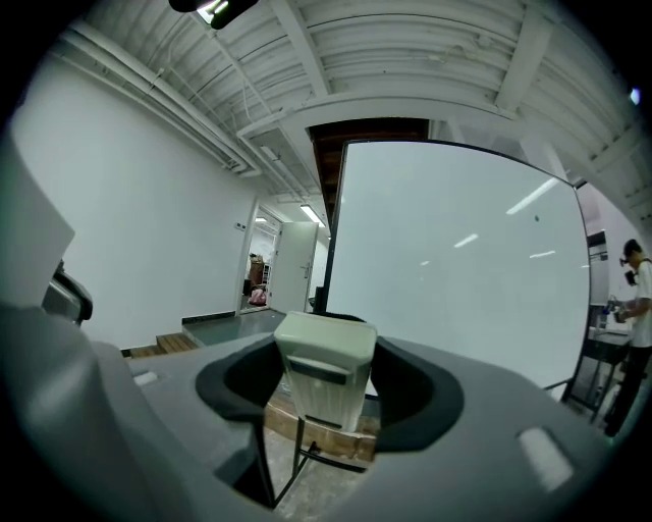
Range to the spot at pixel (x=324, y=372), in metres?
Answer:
0.070 m
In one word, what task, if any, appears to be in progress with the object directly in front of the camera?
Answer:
Unclear
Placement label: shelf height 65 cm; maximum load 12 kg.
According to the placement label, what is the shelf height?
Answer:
65 cm
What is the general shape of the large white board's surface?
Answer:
Roughly rectangular
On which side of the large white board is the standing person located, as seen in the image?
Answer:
To its right
